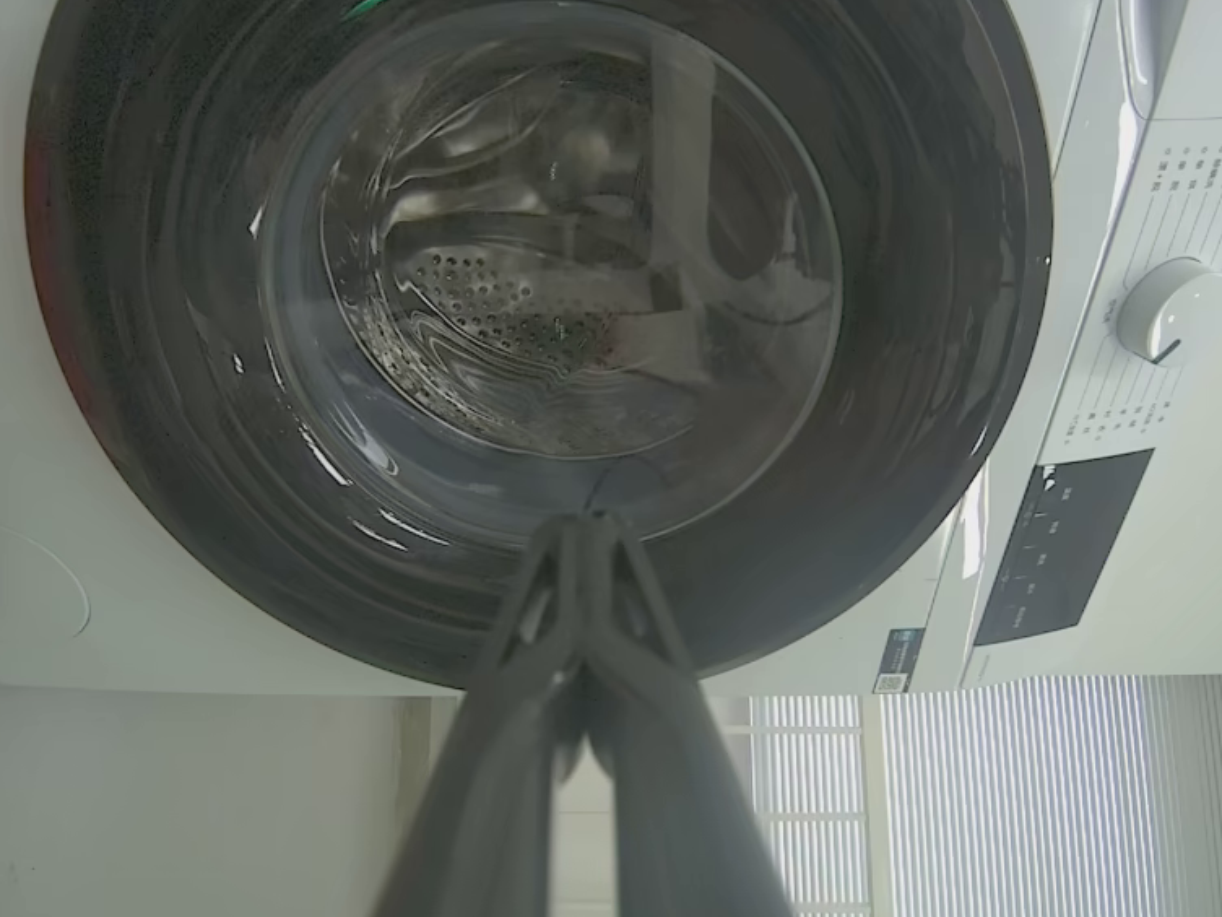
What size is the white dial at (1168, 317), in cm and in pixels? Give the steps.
Real size ≈ 5.7 cm
Edge pixels: (1144, 358), (1202, 262)
Apparent size = sqrt((1202 - 1144)^2 + (358 - 262)^2) = 112 px
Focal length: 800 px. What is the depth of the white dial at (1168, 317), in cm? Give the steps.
Distance from the camera = focal length * real size / apparent size = 800 * 5.7 / 112 = 40.7 cm
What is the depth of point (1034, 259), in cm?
38.3
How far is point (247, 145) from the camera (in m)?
0.373
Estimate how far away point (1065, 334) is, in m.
0.440
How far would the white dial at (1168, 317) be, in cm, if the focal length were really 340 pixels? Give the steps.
Distance from the camera = focal length * real size / apparent size = 340 * 5.7 / 112 = 17.3 cm
